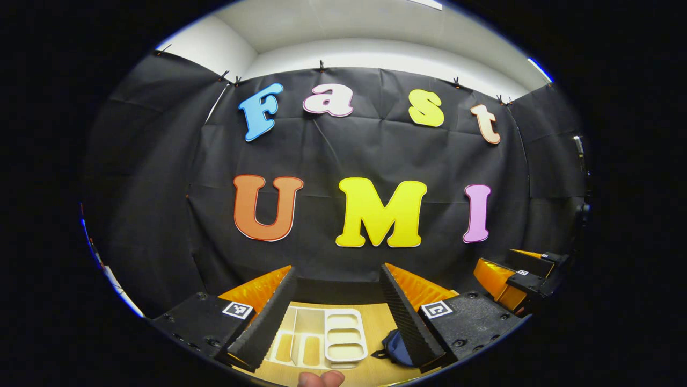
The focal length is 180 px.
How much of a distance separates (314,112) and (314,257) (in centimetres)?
70.7

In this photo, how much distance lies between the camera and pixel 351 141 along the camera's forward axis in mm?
681

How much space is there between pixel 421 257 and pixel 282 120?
93.2 centimetres

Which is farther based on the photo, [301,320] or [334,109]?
[334,109]

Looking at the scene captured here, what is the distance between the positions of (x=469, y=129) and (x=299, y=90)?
3.039ft

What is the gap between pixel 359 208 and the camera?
0.64m

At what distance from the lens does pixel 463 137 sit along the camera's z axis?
658mm

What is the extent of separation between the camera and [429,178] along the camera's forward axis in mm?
657

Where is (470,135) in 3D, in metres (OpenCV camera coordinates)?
(0.676, -0.362, 0.651)

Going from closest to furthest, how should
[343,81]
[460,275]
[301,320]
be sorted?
[301,320] → [460,275] → [343,81]

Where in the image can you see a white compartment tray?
(328, 341)

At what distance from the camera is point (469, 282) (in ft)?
1.79

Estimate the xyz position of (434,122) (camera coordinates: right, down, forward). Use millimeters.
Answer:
(456, -411, 682)

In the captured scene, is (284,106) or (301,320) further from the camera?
(284,106)

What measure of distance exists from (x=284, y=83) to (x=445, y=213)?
42.89 inches

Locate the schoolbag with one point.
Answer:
[394,347]

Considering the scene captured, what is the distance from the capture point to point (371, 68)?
70.1 cm

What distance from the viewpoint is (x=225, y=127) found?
0.65 meters

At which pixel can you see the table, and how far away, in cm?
(375, 322), 48.2 cm

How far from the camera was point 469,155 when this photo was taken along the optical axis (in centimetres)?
64.1
